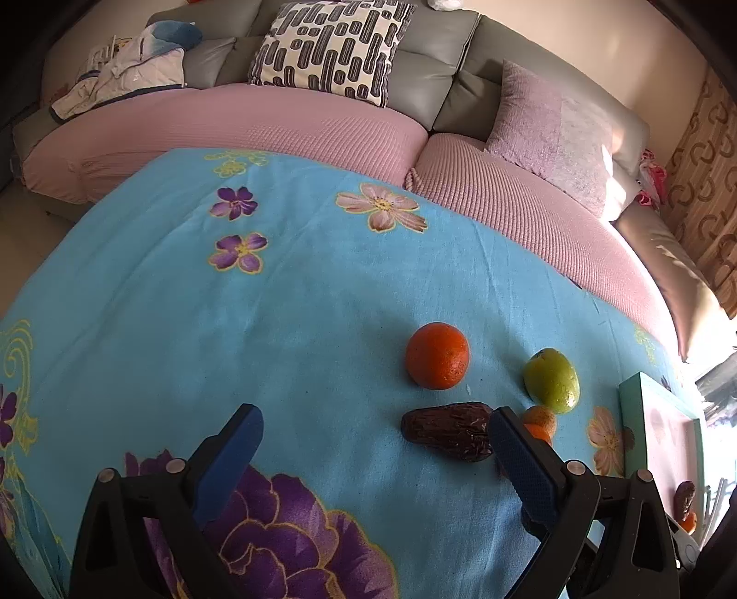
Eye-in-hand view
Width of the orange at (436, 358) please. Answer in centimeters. 3.7 cm
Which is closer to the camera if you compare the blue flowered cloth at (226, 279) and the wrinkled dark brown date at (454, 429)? the wrinkled dark brown date
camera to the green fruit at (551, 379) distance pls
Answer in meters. 0.164 m
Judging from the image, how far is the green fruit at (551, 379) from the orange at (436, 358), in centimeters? 9.2 cm
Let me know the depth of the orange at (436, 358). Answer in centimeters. 14.8 cm
